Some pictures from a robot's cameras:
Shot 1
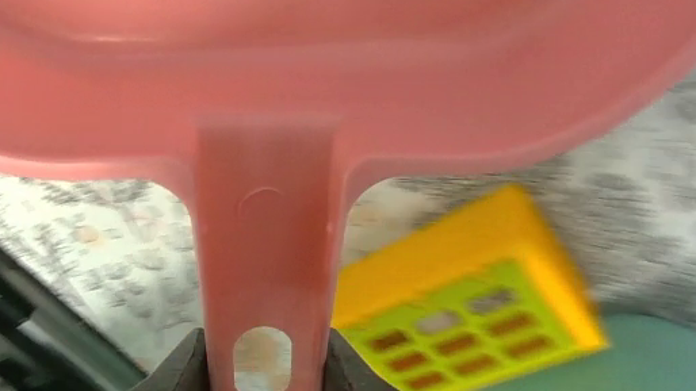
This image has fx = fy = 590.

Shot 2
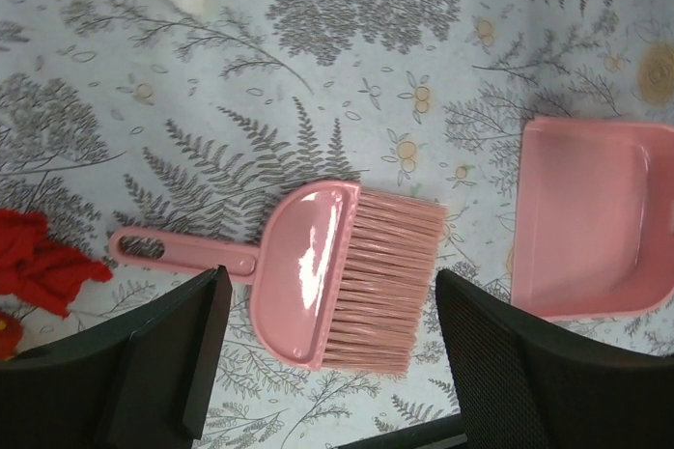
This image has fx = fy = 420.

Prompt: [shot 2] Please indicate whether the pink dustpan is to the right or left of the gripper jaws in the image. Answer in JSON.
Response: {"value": "right"}

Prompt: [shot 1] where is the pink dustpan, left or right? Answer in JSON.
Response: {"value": "left"}

